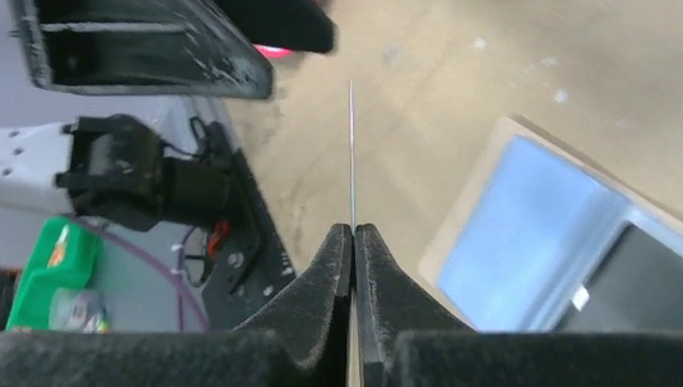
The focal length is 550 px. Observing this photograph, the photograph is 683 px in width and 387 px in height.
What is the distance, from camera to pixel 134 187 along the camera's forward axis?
451 mm

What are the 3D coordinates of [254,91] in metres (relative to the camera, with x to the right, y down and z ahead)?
(-0.030, -0.035, 0.187)

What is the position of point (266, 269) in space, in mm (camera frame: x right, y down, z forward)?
(-63, 65, 470)

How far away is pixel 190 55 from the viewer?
0.614ft

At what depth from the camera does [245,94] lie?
189 millimetres

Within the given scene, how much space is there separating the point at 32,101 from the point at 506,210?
665 millimetres

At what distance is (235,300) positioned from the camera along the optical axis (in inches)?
19.59

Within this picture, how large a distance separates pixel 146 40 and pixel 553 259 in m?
0.197

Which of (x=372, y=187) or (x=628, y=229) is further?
(x=372, y=187)

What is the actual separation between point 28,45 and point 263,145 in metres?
0.342

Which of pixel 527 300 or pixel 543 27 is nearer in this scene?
pixel 527 300

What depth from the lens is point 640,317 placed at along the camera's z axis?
0.215 metres

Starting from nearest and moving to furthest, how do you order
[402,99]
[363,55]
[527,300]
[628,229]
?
[628,229]
[527,300]
[402,99]
[363,55]

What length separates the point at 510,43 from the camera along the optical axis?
0.306m

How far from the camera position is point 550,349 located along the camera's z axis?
0.108ft

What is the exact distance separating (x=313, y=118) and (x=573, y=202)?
0.259 metres

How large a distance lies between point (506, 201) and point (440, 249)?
0.179 feet

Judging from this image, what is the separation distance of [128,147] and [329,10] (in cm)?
20.7

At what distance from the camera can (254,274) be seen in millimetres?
482

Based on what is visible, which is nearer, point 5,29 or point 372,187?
point 372,187

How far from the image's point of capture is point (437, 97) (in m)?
0.346

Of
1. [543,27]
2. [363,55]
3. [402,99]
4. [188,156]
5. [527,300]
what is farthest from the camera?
[188,156]

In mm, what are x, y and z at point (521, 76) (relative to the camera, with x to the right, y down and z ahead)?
(100, -65, 296)
